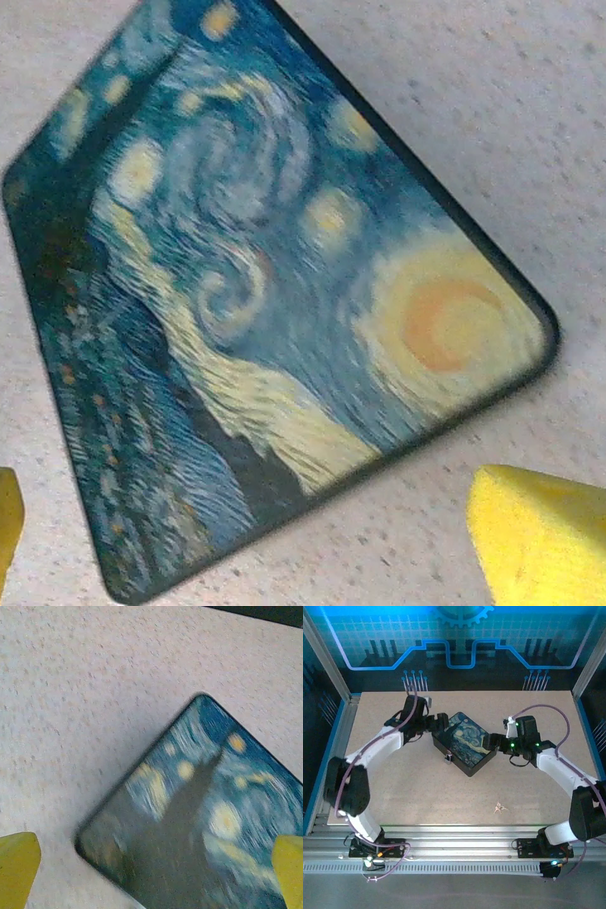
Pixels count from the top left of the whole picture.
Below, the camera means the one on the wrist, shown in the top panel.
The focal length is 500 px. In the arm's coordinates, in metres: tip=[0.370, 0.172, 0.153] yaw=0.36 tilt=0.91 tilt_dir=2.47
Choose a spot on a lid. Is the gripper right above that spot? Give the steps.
Lid: at (259, 266)
Spot straight below the gripper: (358, 476)
Gap right in the picture ≈ -0.029 m
Gap up in the picture ≈ 0.070 m
Picture right, in the arm's axes = (cos(yaw), sin(yaw)) = (cos(0.36), sin(0.36)) = (0.936, 0.352)
Picture up, in the arm's axes = (-sin(yaw), cos(yaw)) = (-0.352, 0.936)
Move = gap right · picture right + gap up · picture up = -0.029 · (0.936, 0.352) + 0.070 · (-0.352, 0.936) = (-0.052, 0.055) m
Target = tip + move = (0.370, 0.172) + (-0.052, 0.055) = (0.318, 0.227) m
Length of the move = √((-0.052)² + 0.055²) = 0.076 m
Lined up (within 0.02 m)? 0.076 ≥ 0.02, so no
